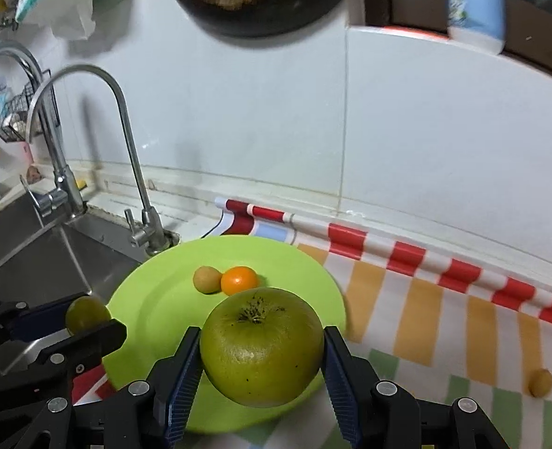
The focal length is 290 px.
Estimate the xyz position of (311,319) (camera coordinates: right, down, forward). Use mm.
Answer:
(14, 37, 107)

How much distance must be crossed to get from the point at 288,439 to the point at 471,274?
0.240 m

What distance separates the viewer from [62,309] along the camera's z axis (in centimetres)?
13.0

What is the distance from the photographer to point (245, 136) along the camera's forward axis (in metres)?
0.342

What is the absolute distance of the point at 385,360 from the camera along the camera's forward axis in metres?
0.211

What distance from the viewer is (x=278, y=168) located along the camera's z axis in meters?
0.346

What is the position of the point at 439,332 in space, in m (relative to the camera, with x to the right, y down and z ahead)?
(0.158, 0.098, 0.229)

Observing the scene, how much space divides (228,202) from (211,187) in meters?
0.049

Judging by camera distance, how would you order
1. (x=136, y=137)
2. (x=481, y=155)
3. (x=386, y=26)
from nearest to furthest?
1. (x=481, y=155)
2. (x=386, y=26)
3. (x=136, y=137)

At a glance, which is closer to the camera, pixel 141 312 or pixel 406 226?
pixel 141 312

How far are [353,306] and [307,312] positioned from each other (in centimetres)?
17.4

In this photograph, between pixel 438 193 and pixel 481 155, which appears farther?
pixel 438 193

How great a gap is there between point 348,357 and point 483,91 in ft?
0.845

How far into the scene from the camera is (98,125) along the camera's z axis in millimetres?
470

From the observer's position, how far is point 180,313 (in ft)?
0.836

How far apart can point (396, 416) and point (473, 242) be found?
27.6 cm

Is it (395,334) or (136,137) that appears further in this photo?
(136,137)

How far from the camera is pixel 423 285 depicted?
0.284 metres

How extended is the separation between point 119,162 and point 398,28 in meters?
0.511

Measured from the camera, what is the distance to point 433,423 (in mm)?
59

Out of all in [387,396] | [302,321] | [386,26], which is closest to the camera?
[387,396]

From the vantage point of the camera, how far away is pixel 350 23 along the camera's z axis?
22.4 cm

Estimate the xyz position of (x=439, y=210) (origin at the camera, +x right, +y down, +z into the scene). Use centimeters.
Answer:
(17.4, -1.8, 27.1)
